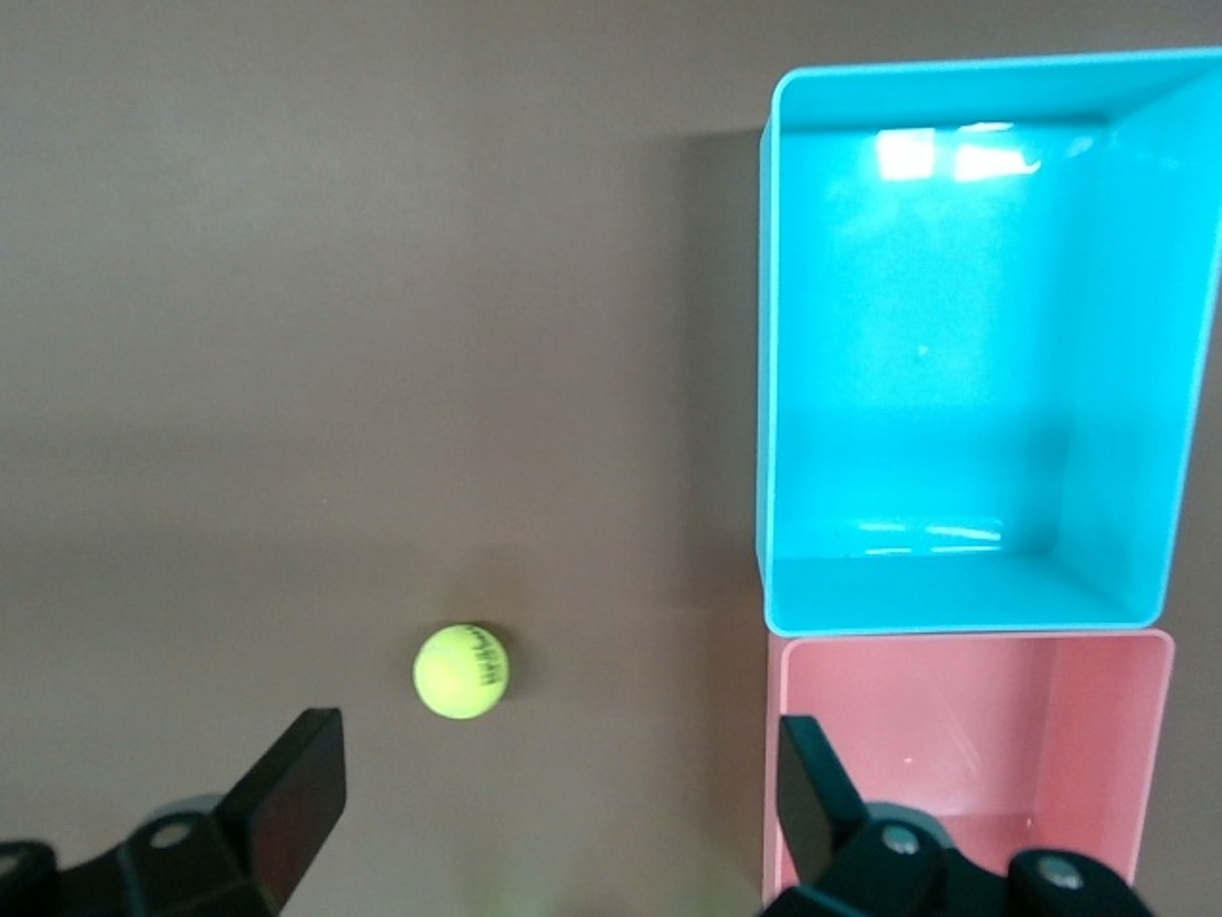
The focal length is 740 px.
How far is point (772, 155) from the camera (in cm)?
38.3
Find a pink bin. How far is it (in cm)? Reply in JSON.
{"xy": [1020, 736], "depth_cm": 57.3}
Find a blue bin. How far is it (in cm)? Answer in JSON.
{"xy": [990, 230], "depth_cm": 48.3}
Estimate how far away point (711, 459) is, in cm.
52.8
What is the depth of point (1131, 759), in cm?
48.1
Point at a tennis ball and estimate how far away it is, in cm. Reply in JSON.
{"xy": [461, 673], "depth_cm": 52.2}
